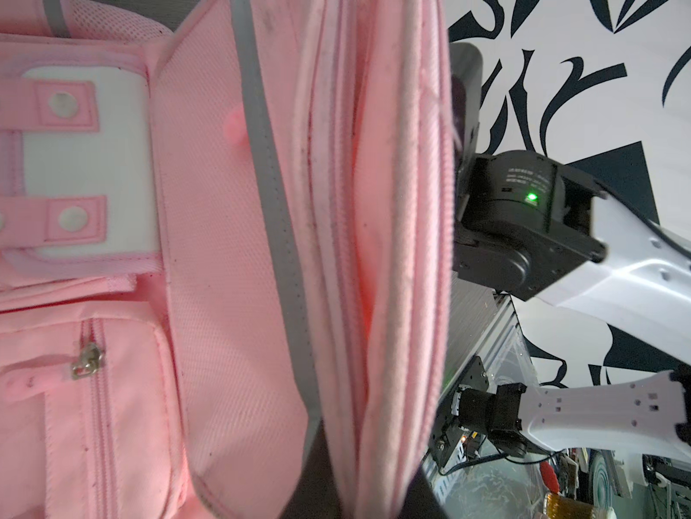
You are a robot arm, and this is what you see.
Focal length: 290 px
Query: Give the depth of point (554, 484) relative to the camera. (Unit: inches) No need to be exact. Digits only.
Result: 27
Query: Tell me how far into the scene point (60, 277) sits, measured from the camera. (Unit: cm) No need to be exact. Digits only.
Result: 17
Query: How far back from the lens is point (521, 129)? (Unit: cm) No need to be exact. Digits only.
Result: 56
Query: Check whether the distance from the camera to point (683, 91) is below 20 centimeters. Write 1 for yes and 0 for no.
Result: 0
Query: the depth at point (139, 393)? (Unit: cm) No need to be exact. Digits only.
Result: 17
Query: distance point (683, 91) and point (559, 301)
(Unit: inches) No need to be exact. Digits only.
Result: 20
